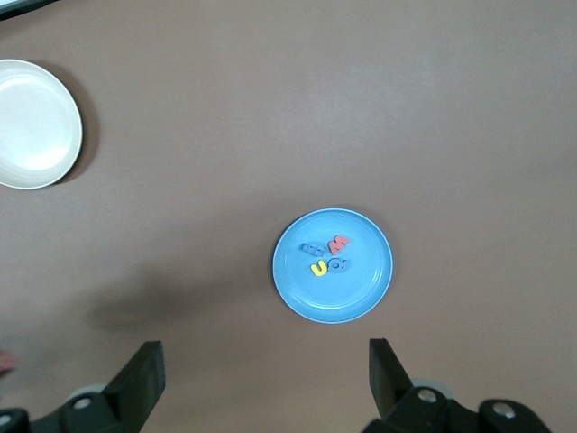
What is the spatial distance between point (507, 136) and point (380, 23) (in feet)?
0.89

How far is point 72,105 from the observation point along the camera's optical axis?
545 mm

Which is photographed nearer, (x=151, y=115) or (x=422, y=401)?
(x=422, y=401)

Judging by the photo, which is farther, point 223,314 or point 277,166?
point 223,314

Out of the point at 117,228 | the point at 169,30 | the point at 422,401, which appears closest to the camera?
the point at 422,401

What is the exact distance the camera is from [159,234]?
594 millimetres

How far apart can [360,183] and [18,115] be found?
0.56 metres

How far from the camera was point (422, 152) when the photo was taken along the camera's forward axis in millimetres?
566

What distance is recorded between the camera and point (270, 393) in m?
0.64

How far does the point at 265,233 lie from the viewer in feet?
1.94

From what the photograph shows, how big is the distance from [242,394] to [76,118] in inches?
21.86

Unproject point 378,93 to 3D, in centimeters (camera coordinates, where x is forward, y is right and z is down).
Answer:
(55.1, 13.9, -19.8)

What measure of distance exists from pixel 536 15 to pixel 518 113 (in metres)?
0.14

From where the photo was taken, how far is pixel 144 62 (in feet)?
1.79

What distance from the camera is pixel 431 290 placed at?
1.987 feet

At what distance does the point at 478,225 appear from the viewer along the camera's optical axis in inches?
23.01

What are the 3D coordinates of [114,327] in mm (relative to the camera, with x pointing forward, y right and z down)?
(624, -316, 198)

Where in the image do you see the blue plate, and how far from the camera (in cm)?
(369,271), 59.5 cm
